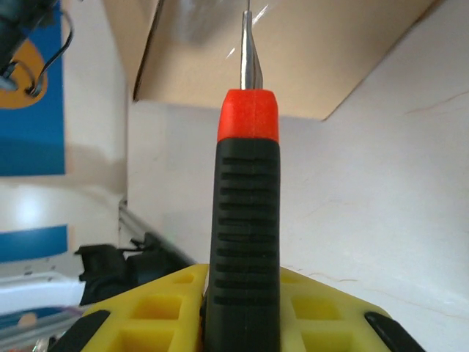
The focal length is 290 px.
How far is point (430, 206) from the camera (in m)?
0.183
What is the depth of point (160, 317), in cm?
7.3
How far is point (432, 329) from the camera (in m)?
0.185
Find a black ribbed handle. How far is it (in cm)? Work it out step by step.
Pixel: (243, 292)
Opposite edges: (211, 245), (278, 245)
Apparent size = 278 - 211 = 67 px
True size ≈ 1.4 cm
Depth = focal length * true size / apparent size = 290 * 1.4 / 67 = 6.1 cm
